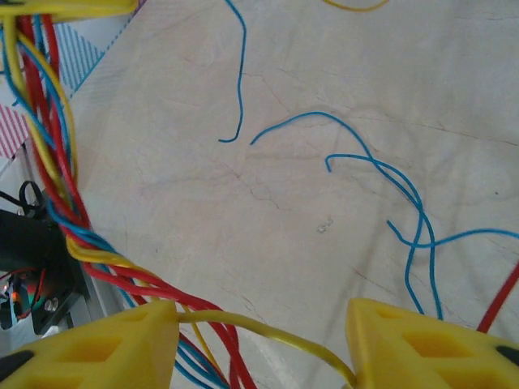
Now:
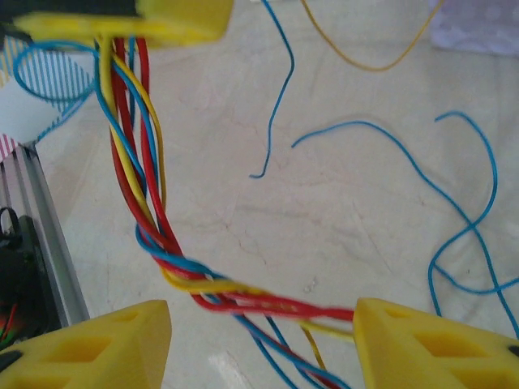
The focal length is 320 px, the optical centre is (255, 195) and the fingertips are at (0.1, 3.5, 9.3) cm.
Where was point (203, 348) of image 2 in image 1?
[220, 294]
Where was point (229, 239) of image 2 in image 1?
[241, 188]
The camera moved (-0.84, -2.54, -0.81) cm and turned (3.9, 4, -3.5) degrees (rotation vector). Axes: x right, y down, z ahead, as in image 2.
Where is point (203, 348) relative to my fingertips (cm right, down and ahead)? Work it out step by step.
In image 1: (220, 294)
Lens distortion: small
Corrected for the turn = (220, 294) rotated by (-3.9, -4, 3.5) degrees = (189, 317)
Disparity in y = 317 - 348 = -31 px
Pixels from centre = 317 - 195 = 122 px
Depth = (focal length * move down - pixels from centre * move ahead) / disparity = (320 * (-2.54) - 122 * (-0.81)) / (-31) = (-812.8 - (-98.82)) / (-31) = -713.98 / (-31) = 23.0 cm
Right of the camera = (x - centre x) * depth / focal length = (203 - 255) * 23.0 / 320 = -3.7 cm
Down from the camera = (y - centre y) * depth / focal length = (348 - 195) * 23.0 / 320 = 11.0 cm
Offset = (right, down, depth) - fingertips = (-3.7, 11.0, 23.0) - (0.1, 3.5, 9.3) = (-3.8, 7.5, 13.7) cm
Between the fingers? no
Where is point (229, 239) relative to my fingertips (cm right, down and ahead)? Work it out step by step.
In image 1: (241, 188)
Lens distortion: small
Corrected for the turn = (241, 188) rotated by (-3.9, -4, 3.5) degrees = (218, 208)
Disparity in y = 208 - 239 = -31 px
Pixels from centre = 208 - 195 = 13 px
Depth = (focal length * move down - pixels from centre * move ahead) / disparity = (320 * (-2.54) - 13 * (-0.81)) / (-31) = (-812.8 - (-10.53)) / (-31) = -802.27 / (-31) = 25.9 cm
Right of the camera = (x - centre x) * depth / focal length = (229 - 255) * 25.9 / 320 = -2.1 cm
Down from the camera = (y - centre y) * depth / focal length = (239 - 195) * 25.9 / 320 = 3.6 cm
Offset = (right, down, depth) - fingertips = (-2.1, 3.6, 25.9) - (0.1, 3.5, 9.3) = (-2.2, 0.1, 16.6) cm
Between the fingers? no
